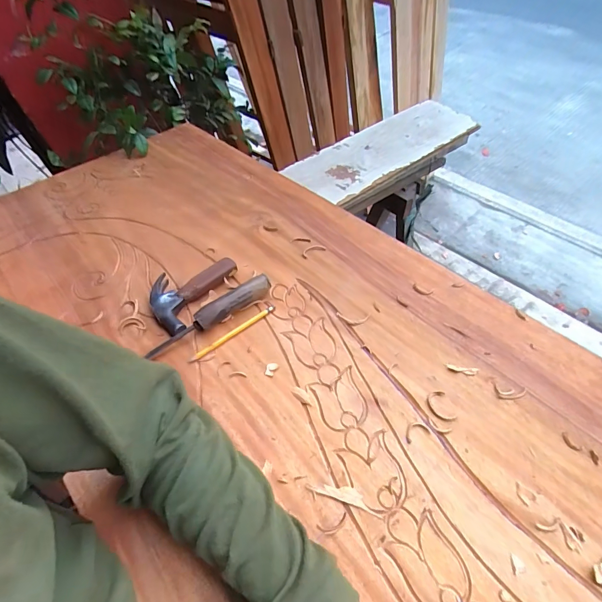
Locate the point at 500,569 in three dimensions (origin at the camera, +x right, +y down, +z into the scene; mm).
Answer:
(190, 255, 343)

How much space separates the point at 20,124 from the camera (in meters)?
1.148

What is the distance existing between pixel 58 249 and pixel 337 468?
0.610 metres

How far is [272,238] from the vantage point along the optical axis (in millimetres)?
658

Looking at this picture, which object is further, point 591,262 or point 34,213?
point 591,262

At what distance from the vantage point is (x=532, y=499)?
1.239 ft

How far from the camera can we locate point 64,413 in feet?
0.762

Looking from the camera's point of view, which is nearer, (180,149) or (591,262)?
(180,149)

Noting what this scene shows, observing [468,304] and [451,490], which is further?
[468,304]

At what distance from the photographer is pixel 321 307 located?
551 mm

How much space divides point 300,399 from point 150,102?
962mm

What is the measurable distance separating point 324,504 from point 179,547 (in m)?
0.153

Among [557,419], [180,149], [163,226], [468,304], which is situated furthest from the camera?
[180,149]

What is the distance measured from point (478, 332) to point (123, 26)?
102.6 cm

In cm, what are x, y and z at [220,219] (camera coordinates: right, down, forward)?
(-15.4, -15.6, 69.1)

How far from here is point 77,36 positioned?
855 mm

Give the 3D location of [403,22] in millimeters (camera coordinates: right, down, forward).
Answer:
(403, -1096, 1419)

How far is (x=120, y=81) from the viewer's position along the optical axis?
91.2cm

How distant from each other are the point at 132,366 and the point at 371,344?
12.42 inches

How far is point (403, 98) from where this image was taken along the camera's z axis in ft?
5.679

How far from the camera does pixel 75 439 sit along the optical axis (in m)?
0.249

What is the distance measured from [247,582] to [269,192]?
64.7 cm

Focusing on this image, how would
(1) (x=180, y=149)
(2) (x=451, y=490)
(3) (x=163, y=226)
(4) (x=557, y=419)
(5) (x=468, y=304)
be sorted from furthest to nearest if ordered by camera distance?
(1) (x=180, y=149) > (3) (x=163, y=226) > (5) (x=468, y=304) > (4) (x=557, y=419) > (2) (x=451, y=490)
